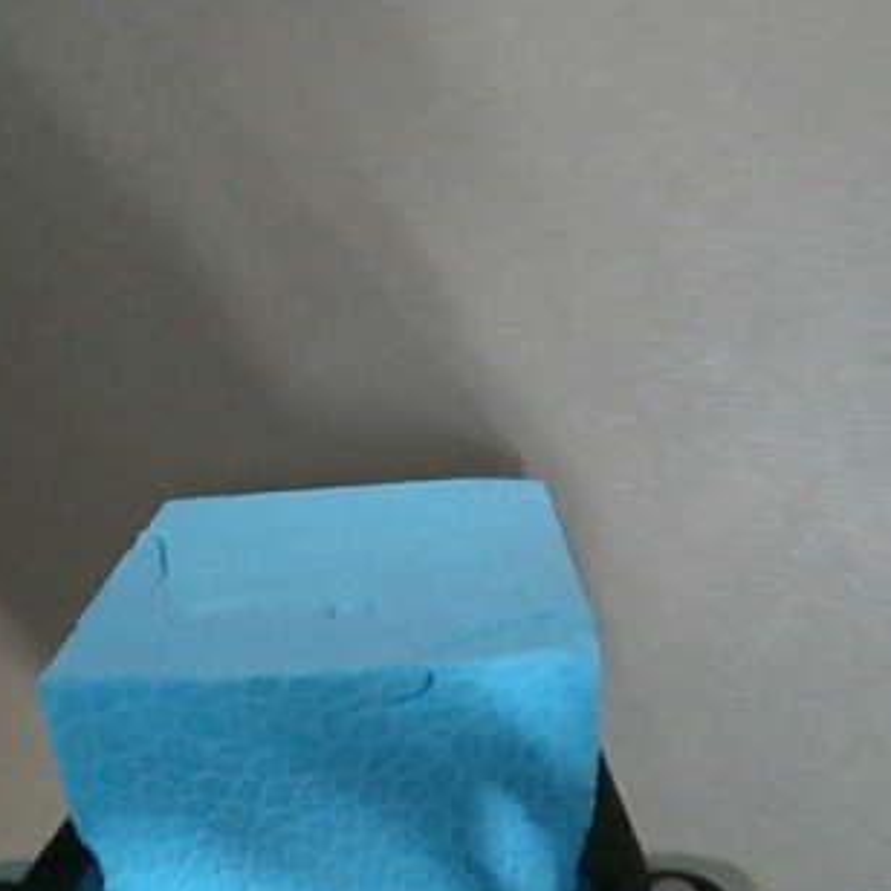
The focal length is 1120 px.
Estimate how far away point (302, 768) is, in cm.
12.6
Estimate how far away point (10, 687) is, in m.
0.19
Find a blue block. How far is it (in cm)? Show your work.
Location: (322, 701)
Edges: (67, 792), (591, 792)
Size in pixels = 591 - 67 = 524 px
Physical size ~ 5.9 cm
Depth = focal length * physical size / size in pixels = 1120 * 5.9 / 524 = 12.6 cm
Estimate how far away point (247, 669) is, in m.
0.12
